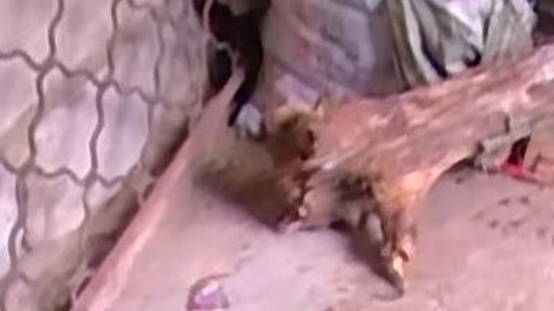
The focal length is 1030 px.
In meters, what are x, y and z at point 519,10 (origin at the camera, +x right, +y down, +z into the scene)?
(0.352, -0.211, 1.484)

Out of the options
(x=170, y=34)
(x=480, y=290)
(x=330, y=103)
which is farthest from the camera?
(x=170, y=34)

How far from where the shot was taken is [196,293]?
1329 mm

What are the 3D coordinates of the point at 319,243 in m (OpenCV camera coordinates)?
(0.060, 0.125, 1.459)

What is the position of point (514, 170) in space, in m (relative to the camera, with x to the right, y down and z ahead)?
(0.362, 0.023, 1.553)

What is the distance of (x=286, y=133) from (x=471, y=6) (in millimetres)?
318

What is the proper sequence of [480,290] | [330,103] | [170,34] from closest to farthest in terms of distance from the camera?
[480,290] < [330,103] < [170,34]

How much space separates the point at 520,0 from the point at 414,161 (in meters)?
0.316

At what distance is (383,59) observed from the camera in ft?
5.239

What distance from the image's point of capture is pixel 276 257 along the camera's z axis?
1420mm

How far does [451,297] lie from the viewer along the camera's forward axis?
1.289m

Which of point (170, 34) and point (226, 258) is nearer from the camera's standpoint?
point (226, 258)

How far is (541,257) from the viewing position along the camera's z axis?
1.356 metres

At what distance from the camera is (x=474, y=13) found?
1.443 meters

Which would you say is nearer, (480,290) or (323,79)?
(480,290)

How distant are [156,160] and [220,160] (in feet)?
0.425

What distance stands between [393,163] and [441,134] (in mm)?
77

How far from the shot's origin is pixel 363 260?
4.496ft

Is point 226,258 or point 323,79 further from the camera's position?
point 323,79

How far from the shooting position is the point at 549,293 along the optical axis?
1.266m

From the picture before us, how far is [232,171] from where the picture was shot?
1587mm

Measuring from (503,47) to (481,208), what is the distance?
0.230 m

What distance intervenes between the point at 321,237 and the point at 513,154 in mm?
323
